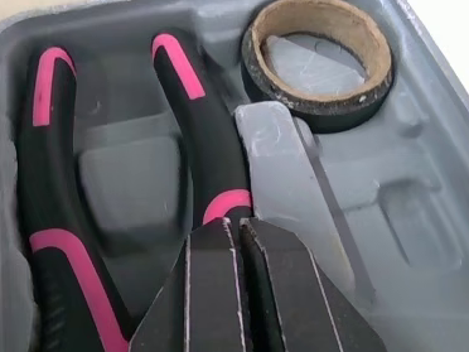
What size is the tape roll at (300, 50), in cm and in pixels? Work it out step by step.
Actual size: about 3.9 cm
Opposite edges: (251, 24), (385, 96)
Apparent size = sqrt((385 - 251)^2 + (96 - 24)^2) = 152 px
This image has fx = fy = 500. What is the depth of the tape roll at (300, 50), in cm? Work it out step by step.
Distance = focal length * actual size / apparent size = 500 * 3.9 / 152 = 12.8 cm
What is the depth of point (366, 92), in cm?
12.0
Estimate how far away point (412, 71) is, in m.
0.122
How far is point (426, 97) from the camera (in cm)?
11.8
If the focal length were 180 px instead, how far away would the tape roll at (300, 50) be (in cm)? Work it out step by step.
Distance = focal length * actual size / apparent size = 180 * 3.9 / 152 = 4.6 cm
